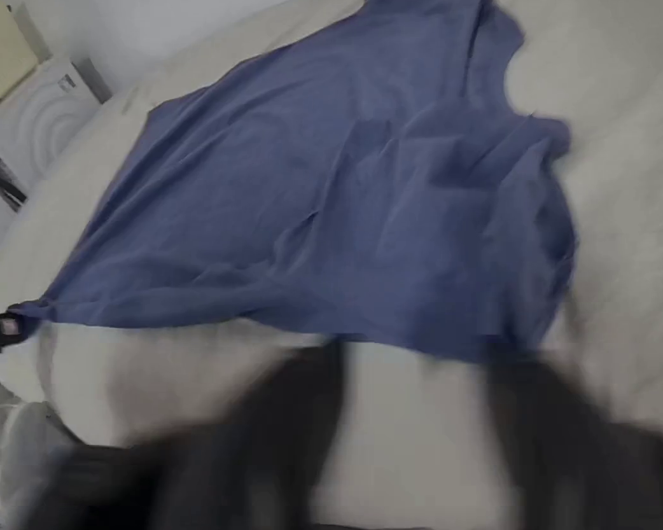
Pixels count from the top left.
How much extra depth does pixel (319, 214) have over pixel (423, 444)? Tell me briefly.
8.8 centimeters behind.

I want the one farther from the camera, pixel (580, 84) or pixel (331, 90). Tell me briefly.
Pixel (331, 90) is farther.

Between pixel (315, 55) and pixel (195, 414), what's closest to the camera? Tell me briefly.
The closer one is pixel (195, 414).

